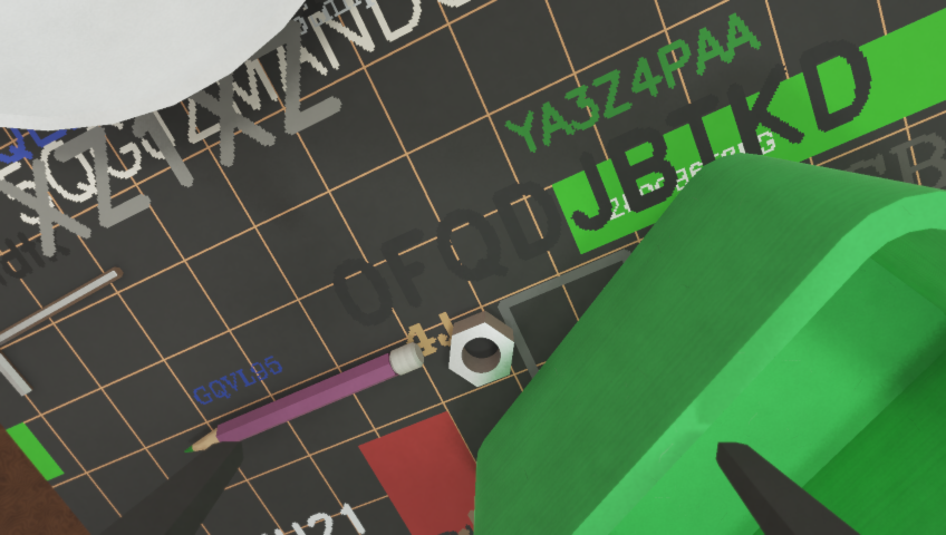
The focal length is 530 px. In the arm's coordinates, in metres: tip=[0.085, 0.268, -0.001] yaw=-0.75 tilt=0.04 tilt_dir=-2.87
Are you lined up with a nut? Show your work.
Nut: at (481, 366)
Spot straight below the gripper: (483, 294)
Error right in the picture ≈ -0.001 m
Error up in the picture ≈ -0.023 m
Picture right, in the arm's axes = (cos(yaw), sin(yaw)) = (cos(-0.75), sin(-0.75)) = (0.732, -0.682)
Picture up, in the arm's axes = (-sin(yaw), cos(yaw)) = (0.682, 0.732)
Move = error right · picture right + error up · picture up = -0.001 · (0.732, -0.682) + (-0.023) · (0.682, 0.732) = (-0.016, -0.016) m
Target = tip + move = (0.085, 0.268) + (-0.016, -0.016) = (0.069, 0.252) m
Length of the move = √((-0.016)² + (-0.016)²) = 0.023 m
Lined up (within 0.02 m)? 0.023 ≥ 0.02, so no
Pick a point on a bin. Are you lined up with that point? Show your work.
Bin: at (715, 338)
Spot straight below the gripper: (483, 294)
Error right in the picture ≈ 0.047 m
Error up in the picture ≈ 0.015 m (measured parallel to the ground, though from here the point appears below the landing spot)
Picture right, in the arm's axes = (cos(yaw), sin(yaw)) = (cos(-0.75), sin(-0.75)) = (0.732, -0.682)
Picture up, in the arm's axes = (-sin(yaw), cos(yaw)) = (0.682, 0.732)
Move = error right · picture right + error up · picture up = 0.047 · (0.732, -0.682) + 0.015 · (0.682, 0.732) = (0.045, -0.021) m
Target = tip + move = (0.085, 0.268) + (0.045, -0.021) = (0.130, 0.247) m
Length of the move = √(0.045² + (-0.021)²) = 0.050 m
Lined up (within 0.02 m)? 0.050 ≥ 0.02, so no
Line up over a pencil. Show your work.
Pencil: at (316, 396)
Spot straight below the gripper: (483, 294)
Error right in the picture ≈ -0.054 m
Error up in the picture ≈ -0.033 m
Picture right, in the arm's axes = (cos(yaw), sin(yaw)) = (cos(-0.75), sin(-0.75)) = (0.732, -0.682)
Picture up, in the arm's axes = (-sin(yaw), cos(yaw)) = (0.682, 0.732)
Move = error right · picture right + error up · picture up = -0.054 · (0.732, -0.682) + (-0.033) · (0.682, 0.732) = (-0.062, 0.013) m
Target = tip + move = (0.085, 0.268) + (-0.062, 0.013) = (0.023, 0.281) m
Length of the move = √((-0.062)² + 0.013²) = 0.063 m
Lined up to begin with (within 0.02 m)? 0.063 ≥ 0.02, so no
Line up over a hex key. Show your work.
Hex key: at (44, 315)
Spot straight below the gripper: (483, 294)
Error right in the picture ≈ -0.144 m
Error up in the picture ≈ -0.007 m
Picture right, in the arm's axes = (cos(yaw), sin(yaw)) = (cos(-0.75), sin(-0.75)) = (0.732, -0.682)
Picture up, in the arm's axes = (-sin(yaw), cos(yaw)) = (0.682, 0.732)
Move = error right · picture right + error up · picture up = -0.144 · (0.732, -0.682) + (-0.007) · (0.682, 0.732) = (-0.110, 0.093) m
Target = tip + move = (0.085, 0.268) + (-0.110, 0.093) = (-0.025, 0.361) m
Length of the move = √((-0.110)² + 0.093²) = 0.144 m
Lined up to begin with (within 0.02 m)? 0.144 ≥ 0.02, so no
